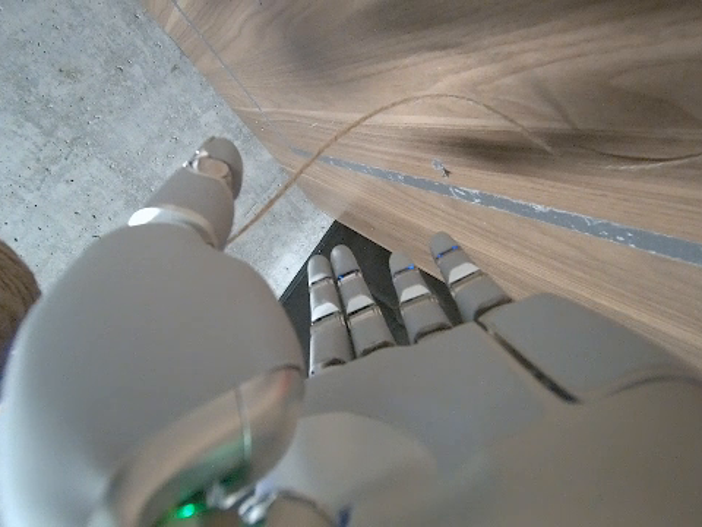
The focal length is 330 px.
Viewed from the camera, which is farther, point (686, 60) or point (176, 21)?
point (176, 21)

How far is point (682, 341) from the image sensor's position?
0.252 metres

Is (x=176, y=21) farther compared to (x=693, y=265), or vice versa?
(x=176, y=21)

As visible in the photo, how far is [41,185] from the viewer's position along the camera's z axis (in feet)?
2.070

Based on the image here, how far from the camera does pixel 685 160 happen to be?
15.4 cm

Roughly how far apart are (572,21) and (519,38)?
0.081 ft

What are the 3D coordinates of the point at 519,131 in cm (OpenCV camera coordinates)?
(10.3, -7.5, 20.7)

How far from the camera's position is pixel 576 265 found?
0.272 meters

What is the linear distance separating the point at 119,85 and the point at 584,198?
0.814m

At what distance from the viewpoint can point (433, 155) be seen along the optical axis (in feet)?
0.975

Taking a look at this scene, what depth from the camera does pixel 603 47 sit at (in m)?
0.143

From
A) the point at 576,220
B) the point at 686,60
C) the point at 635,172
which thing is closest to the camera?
the point at 686,60

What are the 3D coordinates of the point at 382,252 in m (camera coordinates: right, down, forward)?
(0.070, -0.023, 0.754)

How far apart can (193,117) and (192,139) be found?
44mm

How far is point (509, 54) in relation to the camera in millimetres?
174

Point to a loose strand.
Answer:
(313, 154)

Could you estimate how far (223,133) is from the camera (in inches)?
30.81

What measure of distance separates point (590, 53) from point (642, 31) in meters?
0.019
